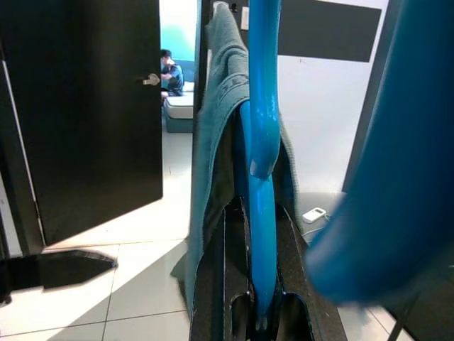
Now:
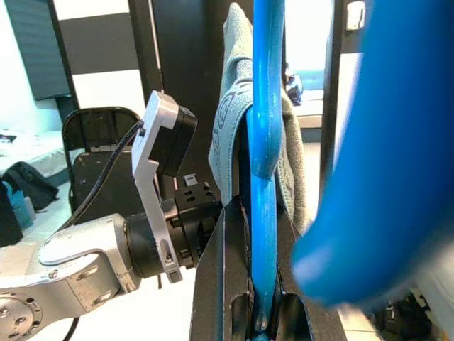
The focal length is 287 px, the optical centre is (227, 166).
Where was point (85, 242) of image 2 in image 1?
out of view
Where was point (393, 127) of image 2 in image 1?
moved
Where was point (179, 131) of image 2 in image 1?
out of view
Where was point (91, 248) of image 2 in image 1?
out of view
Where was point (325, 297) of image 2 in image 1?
on the gripper
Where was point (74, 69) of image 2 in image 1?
out of view
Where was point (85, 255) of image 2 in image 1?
out of view
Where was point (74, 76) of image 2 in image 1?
out of view
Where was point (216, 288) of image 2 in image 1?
on the gripper
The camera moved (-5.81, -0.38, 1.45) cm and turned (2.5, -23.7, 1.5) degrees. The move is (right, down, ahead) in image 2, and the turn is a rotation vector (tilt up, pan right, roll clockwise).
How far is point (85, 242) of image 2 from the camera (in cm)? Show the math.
Same point in image 1: out of view, so can't triangulate
Depth by eye ≈ 20.2 cm
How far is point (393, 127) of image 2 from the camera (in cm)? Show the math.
Same point in image 1: it moved, so can't triangulate
Depth by eye ≈ 6.5 cm
